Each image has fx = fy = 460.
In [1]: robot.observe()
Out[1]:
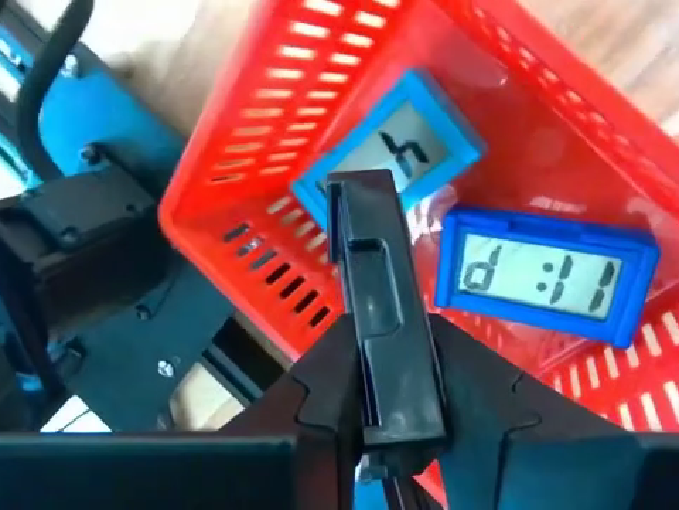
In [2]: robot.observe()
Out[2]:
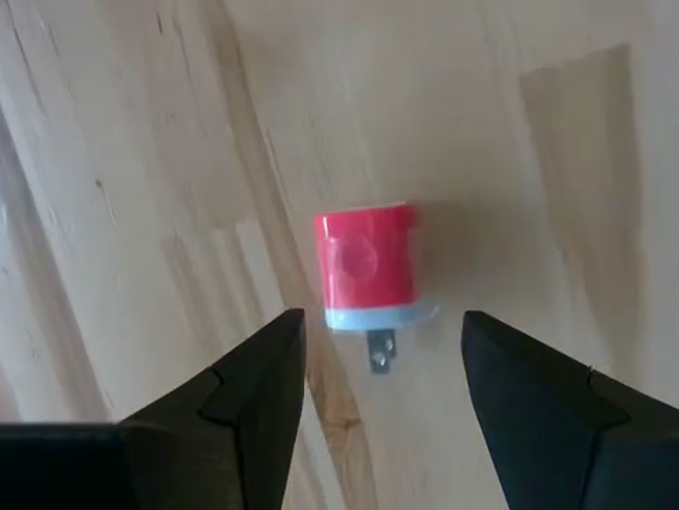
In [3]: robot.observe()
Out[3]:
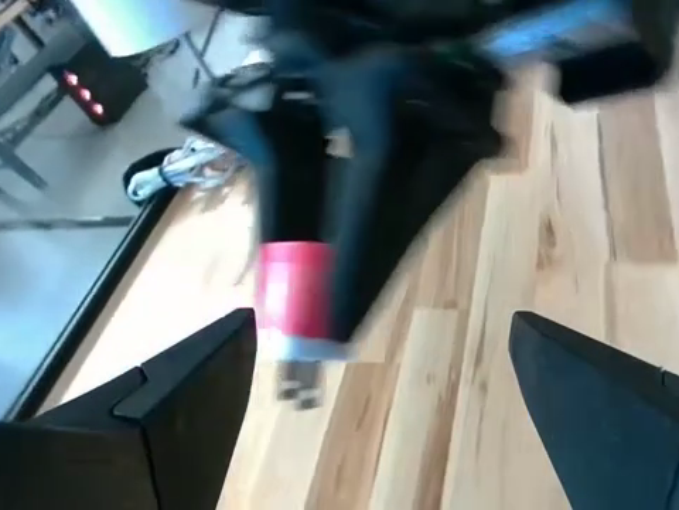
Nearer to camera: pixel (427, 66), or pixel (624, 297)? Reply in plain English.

Pixel (427, 66) is nearer the lens.

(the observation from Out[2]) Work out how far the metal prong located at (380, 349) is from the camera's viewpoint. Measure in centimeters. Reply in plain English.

Roughly 15.6 cm from the viewpoint.

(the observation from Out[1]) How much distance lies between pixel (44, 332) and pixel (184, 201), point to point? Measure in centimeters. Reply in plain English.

About 7.5 cm, straight-line.

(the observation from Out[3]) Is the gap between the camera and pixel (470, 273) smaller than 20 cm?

no

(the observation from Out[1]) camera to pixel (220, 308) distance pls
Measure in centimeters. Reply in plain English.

It's 20.9 cm away.

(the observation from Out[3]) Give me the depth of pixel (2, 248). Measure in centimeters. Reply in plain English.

The camera is 282.5 cm from pixel (2, 248).

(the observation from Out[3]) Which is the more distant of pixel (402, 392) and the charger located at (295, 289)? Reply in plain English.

Pixel (402, 392), by depth.

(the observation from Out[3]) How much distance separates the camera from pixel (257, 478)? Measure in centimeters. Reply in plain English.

32.4 cm from the camera.

